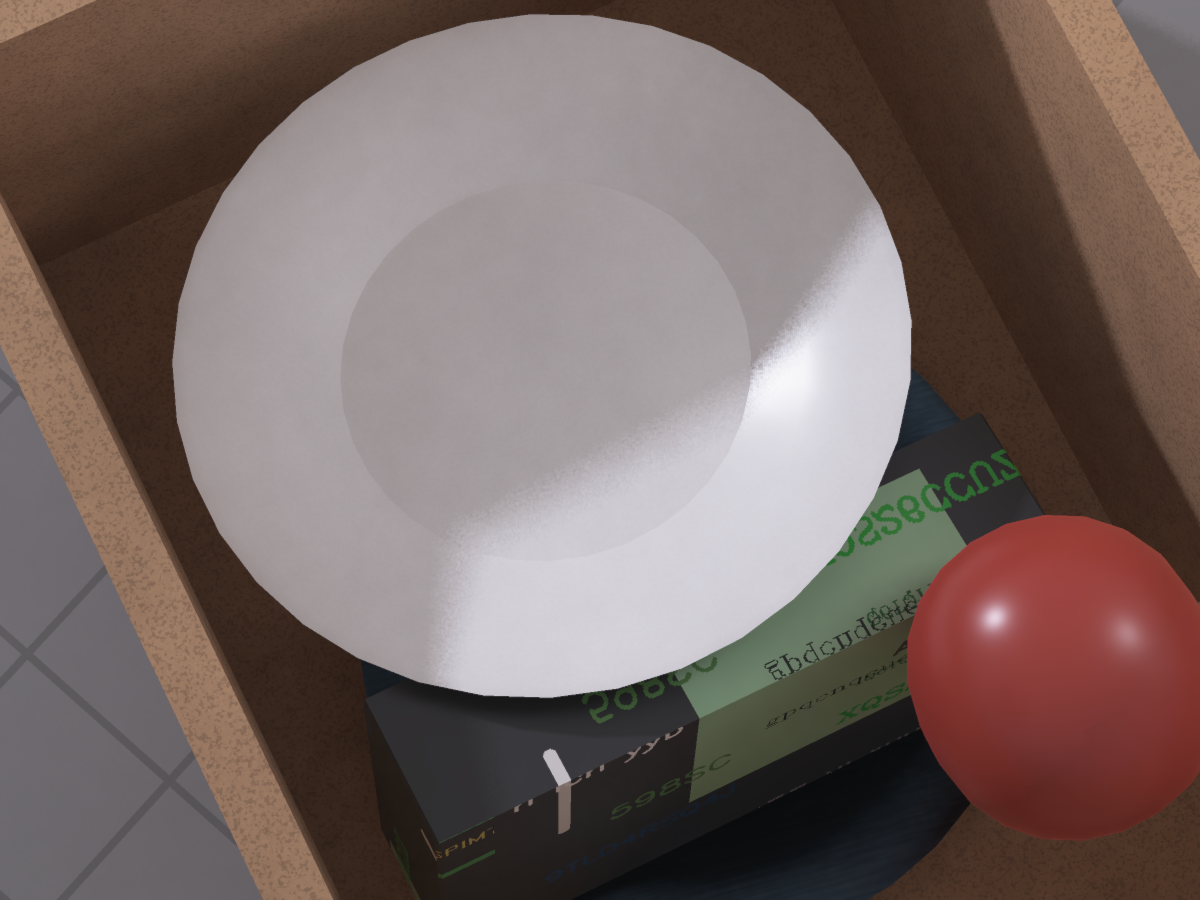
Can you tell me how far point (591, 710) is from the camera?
73.3 cm

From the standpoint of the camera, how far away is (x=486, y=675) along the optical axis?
730mm

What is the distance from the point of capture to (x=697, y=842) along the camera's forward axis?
83.4 centimetres

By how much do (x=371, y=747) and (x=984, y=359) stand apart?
0.222 m

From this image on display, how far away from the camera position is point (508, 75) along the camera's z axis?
0.790 meters

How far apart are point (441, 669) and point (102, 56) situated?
6.52 inches

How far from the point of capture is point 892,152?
2.902 ft

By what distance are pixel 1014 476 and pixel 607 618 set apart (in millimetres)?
106

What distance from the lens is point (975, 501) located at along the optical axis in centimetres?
75.8

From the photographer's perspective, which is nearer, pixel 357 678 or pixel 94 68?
pixel 94 68

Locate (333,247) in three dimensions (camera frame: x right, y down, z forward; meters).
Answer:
(-0.066, -0.050, 0.782)

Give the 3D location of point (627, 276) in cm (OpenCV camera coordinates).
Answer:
(0.7, -4.3, 78.0)

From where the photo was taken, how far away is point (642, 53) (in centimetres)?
78.6

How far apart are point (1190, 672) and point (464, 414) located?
18.9cm

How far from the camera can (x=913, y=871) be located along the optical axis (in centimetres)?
84.3

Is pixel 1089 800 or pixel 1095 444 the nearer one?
pixel 1089 800

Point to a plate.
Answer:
(542,355)

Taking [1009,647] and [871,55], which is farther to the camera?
[871,55]
